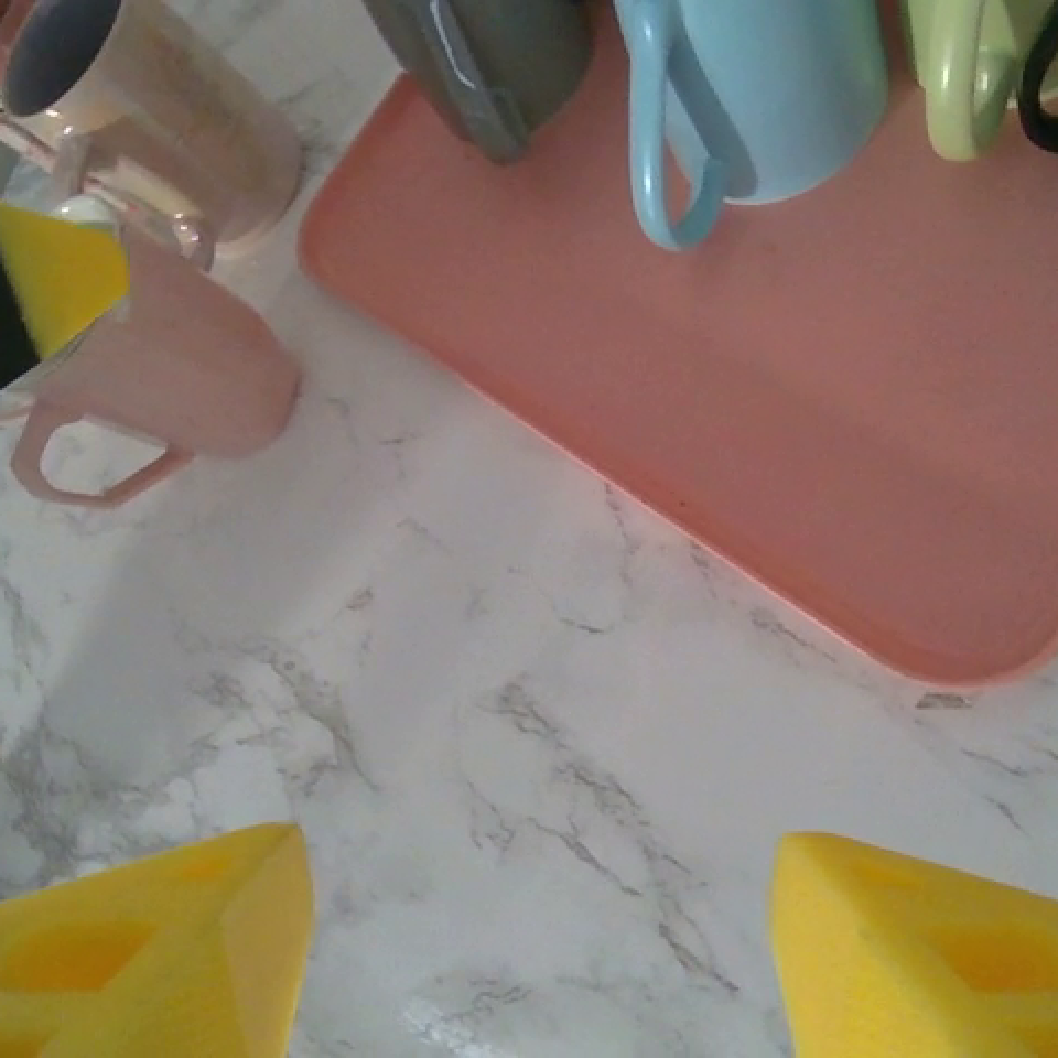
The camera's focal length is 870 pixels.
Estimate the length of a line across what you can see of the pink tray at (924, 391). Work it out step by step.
Real span: about 17.5 cm
Edges: (645, 501), (920, 96)
Span in pixels = sqrt((920 - 645)^2 + (501 - 96)^2) = 490 px
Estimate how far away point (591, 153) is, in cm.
37.2
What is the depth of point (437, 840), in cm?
31.8
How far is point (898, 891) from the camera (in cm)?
7.5
